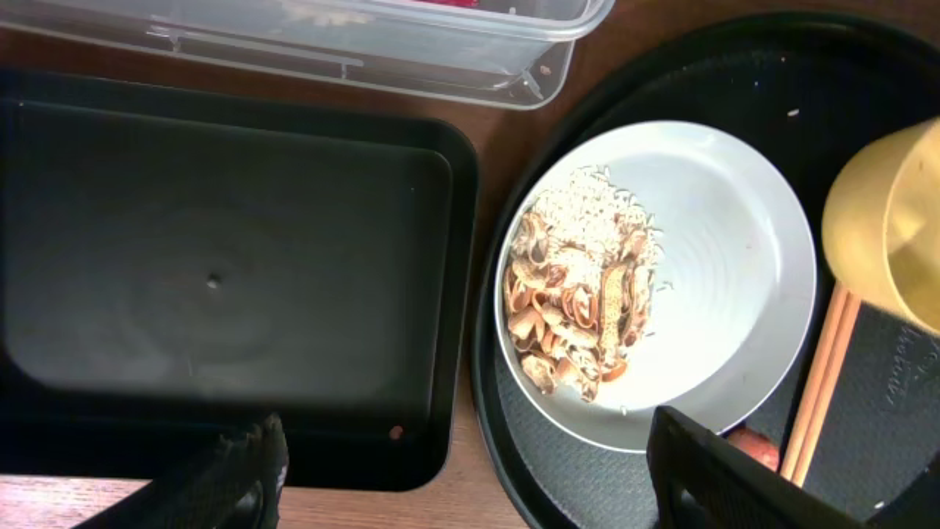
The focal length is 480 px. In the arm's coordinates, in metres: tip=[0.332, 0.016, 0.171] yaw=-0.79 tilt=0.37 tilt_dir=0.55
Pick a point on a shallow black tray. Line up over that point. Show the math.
Shallow black tray: pixel (240, 229)
Where the gripper would land: (442, 296)
Gap right in the picture ≈ -0.109 m
Gap up in the picture ≈ 0.038 m
Picture right, in the arm's axes = (cos(yaw), sin(yaw)) = (cos(-0.79), sin(-0.79)) = (0.704, -0.710)
Picture up, in the arm's axes = (-sin(yaw), cos(yaw)) = (0.710, 0.704)
Move = gap right × picture right + gap up × picture up = -0.109 × (0.704, -0.710) + 0.038 × (0.710, 0.704) = (-0.050, 0.104) m
Target = tip + move = (0.332, 0.016) + (-0.050, 0.104) = (0.282, 0.120) m
Distance to move = √((-0.050)² + 0.104²) = 0.115 m
Lined up before moving (within 0.02 m)? 0.115 ≥ 0.02, so no
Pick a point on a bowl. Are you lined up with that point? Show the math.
Bowl: pixel (713, 354)
Where the gripper would land: (442, 296)
Gap right in the picture ≈ 0.164 m
Gap up in the picture ≈ -0.037 m
Picture right, in the arm's axes = (cos(yaw), sin(yaw)) = (cos(-0.79), sin(-0.79)) = (0.704, -0.710)
Picture up, in the arm's axes = (-sin(yaw), cos(yaw)) = (0.710, 0.704)
Move = gap right × picture right + gap up × picture up = 0.164 × (0.704, -0.710) + (-0.037) × (0.710, 0.704) = (0.089, -0.142) m
Target = tip + move = (0.332, 0.016) + (0.089, -0.142) = (0.421, -0.126) m
Distance to move = √(0.089² + (-0.142)²) = 0.168 m
Lined up (within 0.02 m)? 0.168 ≥ 0.02, so no
